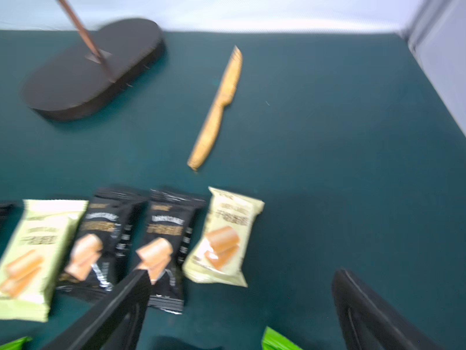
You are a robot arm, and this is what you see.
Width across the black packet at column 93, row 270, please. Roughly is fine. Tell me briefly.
The black packet at column 93, row 270: about 51 mm.

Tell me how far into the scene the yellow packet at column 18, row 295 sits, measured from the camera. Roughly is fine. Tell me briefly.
Depth: 161 mm.

